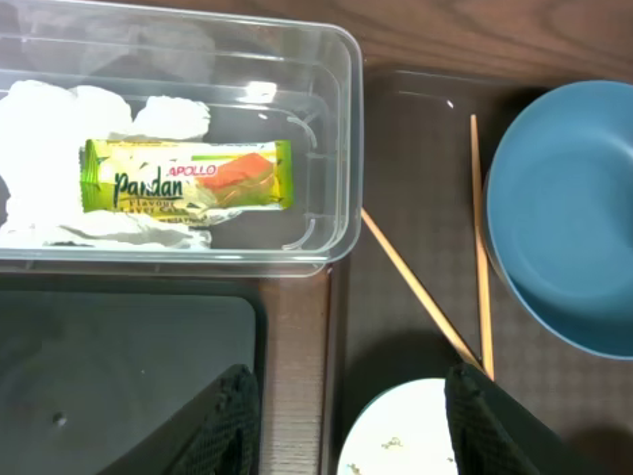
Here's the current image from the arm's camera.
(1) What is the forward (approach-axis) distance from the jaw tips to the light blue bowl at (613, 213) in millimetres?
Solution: 260mm
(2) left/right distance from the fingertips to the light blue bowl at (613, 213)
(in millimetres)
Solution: right by 219mm
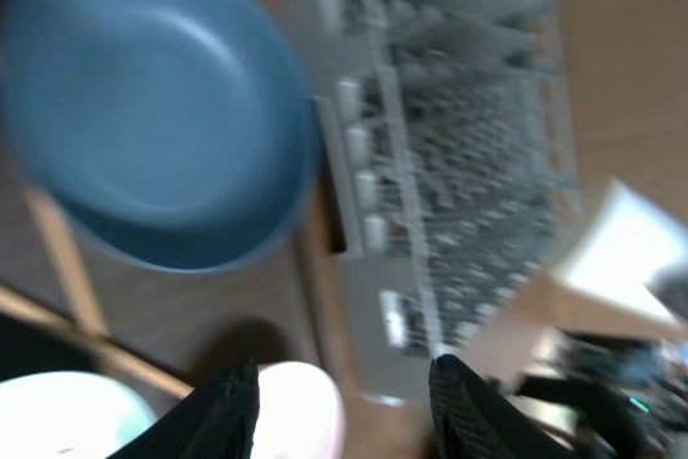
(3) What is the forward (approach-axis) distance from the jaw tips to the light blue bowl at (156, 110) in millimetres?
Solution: 225mm
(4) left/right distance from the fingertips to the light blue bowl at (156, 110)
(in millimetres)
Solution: left by 130mm
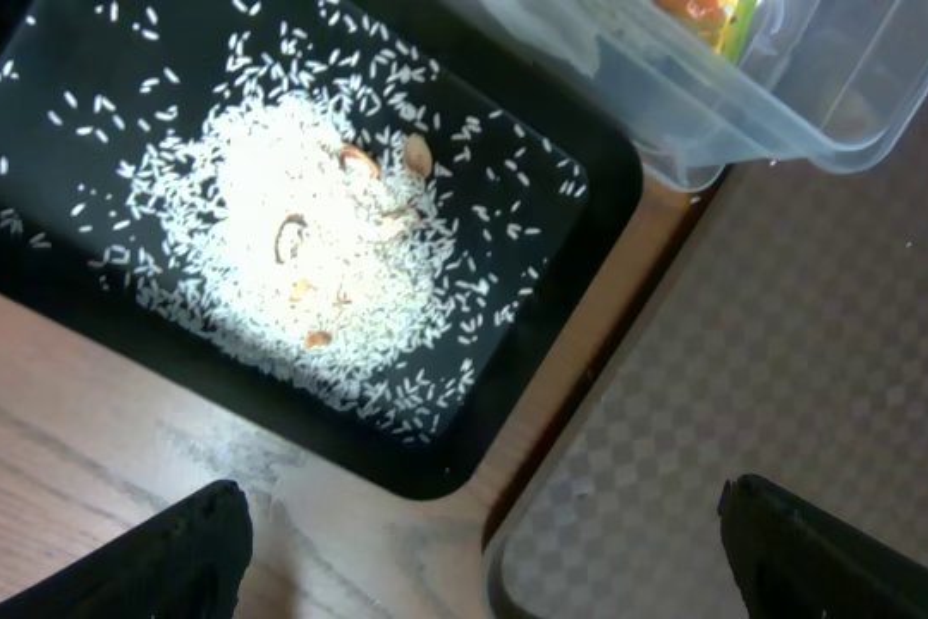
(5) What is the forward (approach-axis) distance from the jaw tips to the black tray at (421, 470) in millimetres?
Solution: 136mm
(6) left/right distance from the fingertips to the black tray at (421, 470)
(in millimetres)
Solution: left by 28mm
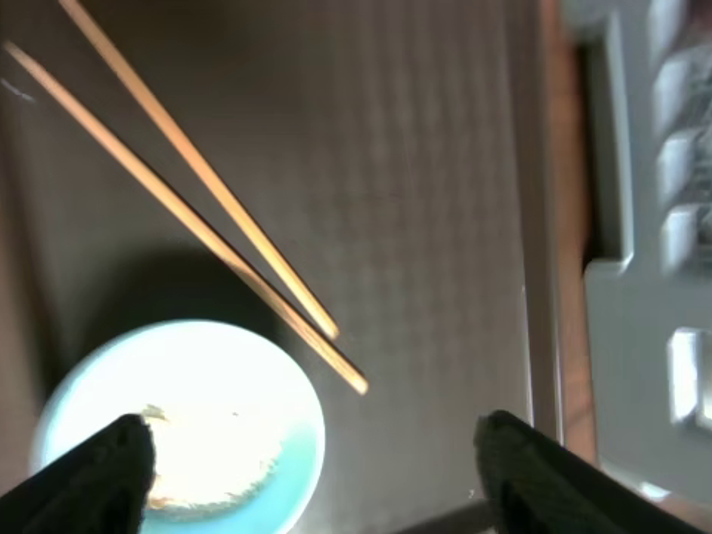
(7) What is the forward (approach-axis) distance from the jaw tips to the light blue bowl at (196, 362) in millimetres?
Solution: 118mm
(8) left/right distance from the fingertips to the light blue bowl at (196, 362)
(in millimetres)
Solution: left by 54mm
